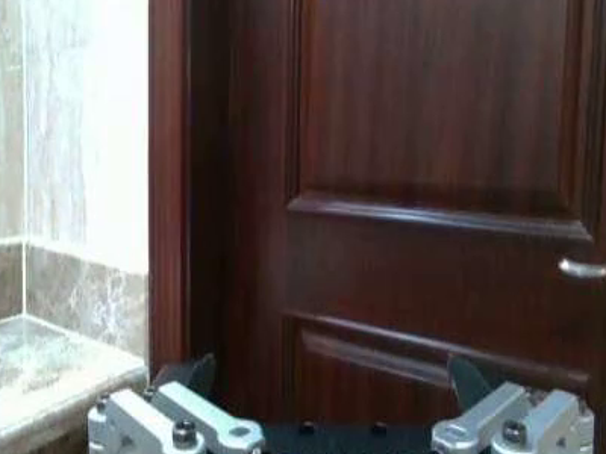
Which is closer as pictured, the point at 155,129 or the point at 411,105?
the point at 411,105

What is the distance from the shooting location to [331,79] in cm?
73.4

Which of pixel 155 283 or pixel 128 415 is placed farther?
pixel 155 283

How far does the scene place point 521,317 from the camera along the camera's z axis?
0.616 m

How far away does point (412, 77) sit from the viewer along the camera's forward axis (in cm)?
67.1

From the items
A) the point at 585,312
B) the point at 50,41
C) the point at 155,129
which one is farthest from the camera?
the point at 50,41

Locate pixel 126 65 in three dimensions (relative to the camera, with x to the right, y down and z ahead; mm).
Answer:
(-300, -206, 822)

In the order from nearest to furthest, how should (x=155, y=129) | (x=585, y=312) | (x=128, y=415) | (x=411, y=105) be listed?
(x=128, y=415) < (x=585, y=312) < (x=411, y=105) < (x=155, y=129)

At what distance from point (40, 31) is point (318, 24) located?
0.571 metres

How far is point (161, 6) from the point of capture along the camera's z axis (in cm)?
73.8

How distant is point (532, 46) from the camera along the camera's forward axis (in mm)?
593

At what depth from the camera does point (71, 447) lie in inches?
28.04

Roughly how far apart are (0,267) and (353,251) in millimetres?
684

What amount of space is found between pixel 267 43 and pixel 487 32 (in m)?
0.338

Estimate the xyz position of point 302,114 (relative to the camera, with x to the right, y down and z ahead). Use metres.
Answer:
(-0.003, -0.133, 0.762)

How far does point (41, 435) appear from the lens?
0.652m

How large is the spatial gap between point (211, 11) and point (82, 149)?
31.8 centimetres

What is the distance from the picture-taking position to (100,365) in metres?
0.788

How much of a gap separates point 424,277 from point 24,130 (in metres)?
0.803

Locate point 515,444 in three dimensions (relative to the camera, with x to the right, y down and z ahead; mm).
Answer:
(52, 40, 122)

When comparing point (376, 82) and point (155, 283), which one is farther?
point (155, 283)

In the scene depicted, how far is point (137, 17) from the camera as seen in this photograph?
806mm

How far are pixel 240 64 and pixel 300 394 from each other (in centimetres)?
41.6
